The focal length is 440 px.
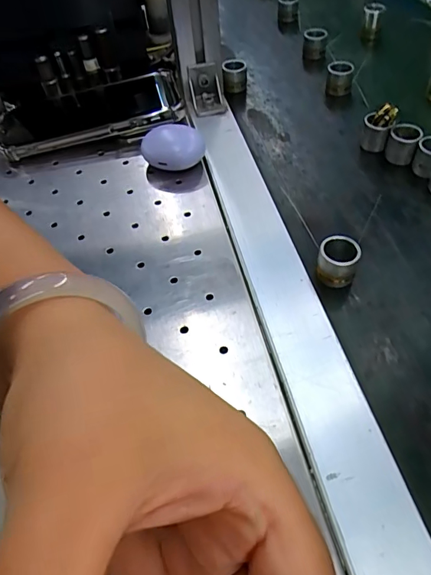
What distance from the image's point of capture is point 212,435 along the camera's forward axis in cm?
11.8

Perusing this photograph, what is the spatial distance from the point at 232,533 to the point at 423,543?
124 millimetres

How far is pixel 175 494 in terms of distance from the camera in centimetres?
11.1

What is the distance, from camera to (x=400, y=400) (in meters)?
0.232

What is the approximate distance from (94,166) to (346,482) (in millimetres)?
306

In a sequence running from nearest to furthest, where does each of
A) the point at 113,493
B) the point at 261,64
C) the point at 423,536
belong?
the point at 113,493, the point at 423,536, the point at 261,64

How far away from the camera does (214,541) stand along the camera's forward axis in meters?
0.117

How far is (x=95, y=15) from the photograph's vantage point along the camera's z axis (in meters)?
0.472

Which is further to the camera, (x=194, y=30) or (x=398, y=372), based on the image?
(x=194, y=30)

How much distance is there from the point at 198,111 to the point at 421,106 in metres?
0.214

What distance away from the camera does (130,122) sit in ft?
1.229

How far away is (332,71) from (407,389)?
311 millimetres

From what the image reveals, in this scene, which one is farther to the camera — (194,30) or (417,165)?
(194,30)

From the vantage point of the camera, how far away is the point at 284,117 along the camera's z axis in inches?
15.92

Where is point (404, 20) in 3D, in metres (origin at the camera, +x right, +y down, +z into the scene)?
(0.237, -0.335, 0.535)

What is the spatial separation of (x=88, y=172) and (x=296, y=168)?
17.5 cm

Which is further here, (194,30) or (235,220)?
(194,30)

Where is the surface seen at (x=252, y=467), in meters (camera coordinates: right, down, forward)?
(0.010, 0.047, 0.115)

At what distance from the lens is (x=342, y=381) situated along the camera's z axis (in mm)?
236

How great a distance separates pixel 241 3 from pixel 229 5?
2.2 cm

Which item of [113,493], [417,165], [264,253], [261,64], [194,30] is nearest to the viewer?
[113,493]

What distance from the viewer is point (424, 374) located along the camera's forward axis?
0.243m

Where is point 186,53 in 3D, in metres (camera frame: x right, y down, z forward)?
(-0.026, -0.211, 0.390)
